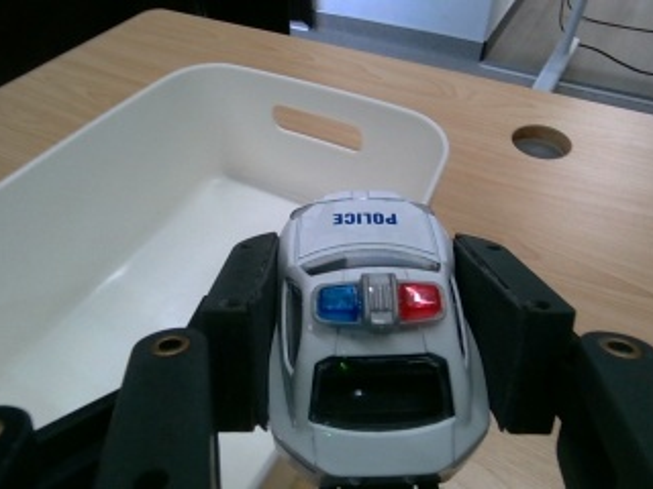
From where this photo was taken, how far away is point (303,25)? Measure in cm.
Roughly 192.7cm from the viewpoint.
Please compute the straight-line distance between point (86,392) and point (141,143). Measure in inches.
I get 6.2in.
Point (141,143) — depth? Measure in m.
Somewhere near 0.294m.
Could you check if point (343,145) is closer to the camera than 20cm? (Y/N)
N
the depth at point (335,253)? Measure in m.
Maybe 0.089m.
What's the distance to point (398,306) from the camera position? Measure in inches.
3.2in or so.
